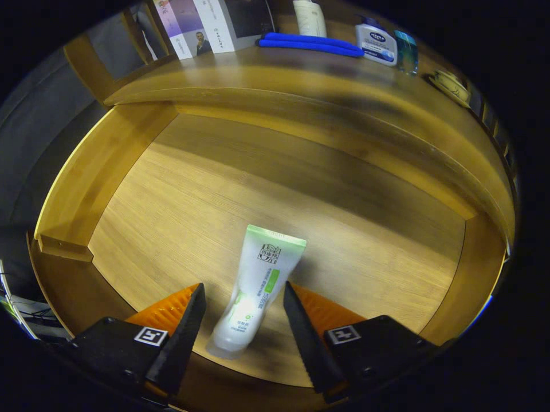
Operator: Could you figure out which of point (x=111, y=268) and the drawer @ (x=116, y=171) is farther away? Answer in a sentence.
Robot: Ranking point (x=111, y=268) and the drawer @ (x=116, y=171) by depth, the farther comes out as the drawer @ (x=116, y=171).
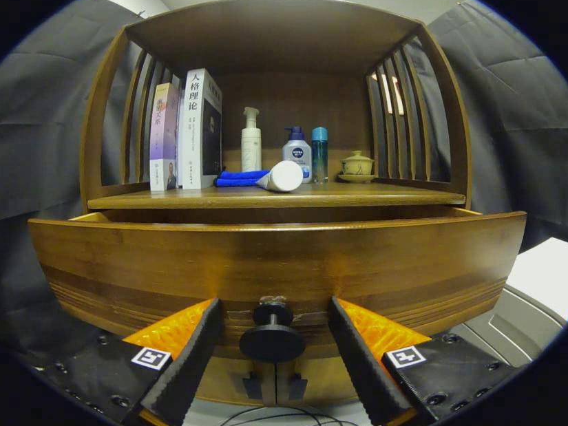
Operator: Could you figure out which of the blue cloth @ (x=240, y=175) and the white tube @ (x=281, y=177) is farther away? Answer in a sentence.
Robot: Ranking the blue cloth @ (x=240, y=175) and the white tube @ (x=281, y=177) by depth, the farther comes out as the blue cloth.
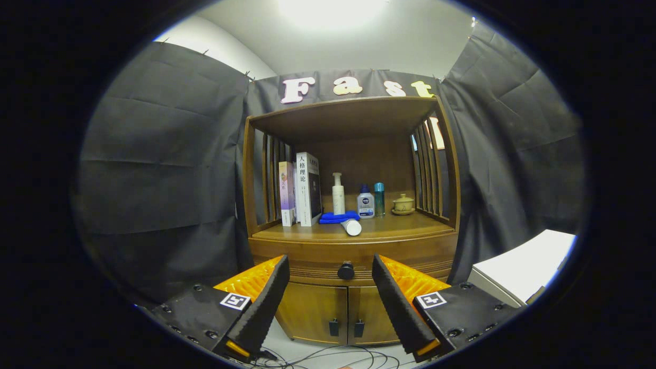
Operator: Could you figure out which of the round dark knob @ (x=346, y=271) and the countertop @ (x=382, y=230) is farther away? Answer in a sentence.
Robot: Ranking the round dark knob @ (x=346, y=271) and the countertop @ (x=382, y=230) by depth, the farther comes out as the countertop.
